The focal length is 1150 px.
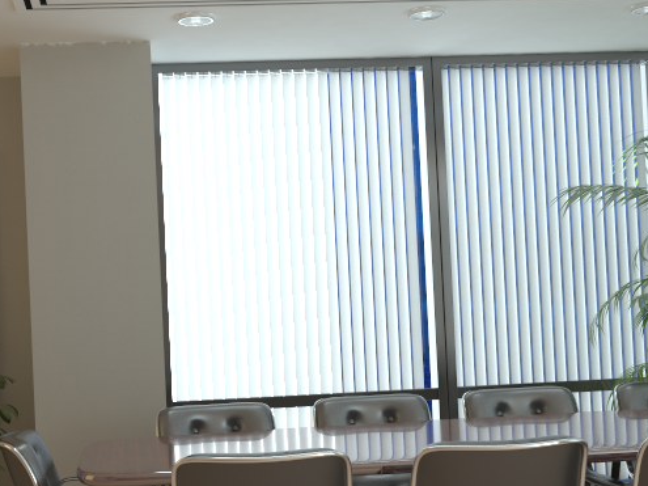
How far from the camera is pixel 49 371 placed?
6.82 metres

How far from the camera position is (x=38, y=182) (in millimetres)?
6882

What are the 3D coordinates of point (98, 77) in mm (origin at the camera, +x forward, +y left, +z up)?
(6987, 1373, 1005)

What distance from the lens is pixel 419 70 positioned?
319 inches

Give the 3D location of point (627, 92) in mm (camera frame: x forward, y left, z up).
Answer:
(8383, -2120, 1052)

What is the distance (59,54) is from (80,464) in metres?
3.07

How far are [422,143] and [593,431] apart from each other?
3.26 meters

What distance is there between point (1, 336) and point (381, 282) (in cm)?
262

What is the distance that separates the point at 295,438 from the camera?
543 centimetres

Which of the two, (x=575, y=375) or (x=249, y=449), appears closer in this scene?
(x=249, y=449)

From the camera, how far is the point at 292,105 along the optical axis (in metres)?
7.97

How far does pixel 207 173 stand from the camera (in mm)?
7829

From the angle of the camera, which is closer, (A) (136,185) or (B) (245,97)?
(A) (136,185)

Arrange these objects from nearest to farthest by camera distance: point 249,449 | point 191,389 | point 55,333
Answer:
point 249,449 → point 55,333 → point 191,389

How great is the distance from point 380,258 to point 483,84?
143 centimetres

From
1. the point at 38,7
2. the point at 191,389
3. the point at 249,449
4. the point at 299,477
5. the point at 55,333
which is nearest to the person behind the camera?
the point at 299,477

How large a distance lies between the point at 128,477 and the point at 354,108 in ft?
13.6

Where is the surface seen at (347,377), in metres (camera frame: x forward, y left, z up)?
(7.90, -0.16, -0.92)

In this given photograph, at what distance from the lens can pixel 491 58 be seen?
8.11 meters

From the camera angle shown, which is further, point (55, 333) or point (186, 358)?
point (186, 358)

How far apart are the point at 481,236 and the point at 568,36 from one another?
4.80 ft

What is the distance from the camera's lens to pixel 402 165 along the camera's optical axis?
8.11 meters

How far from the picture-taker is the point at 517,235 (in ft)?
26.8
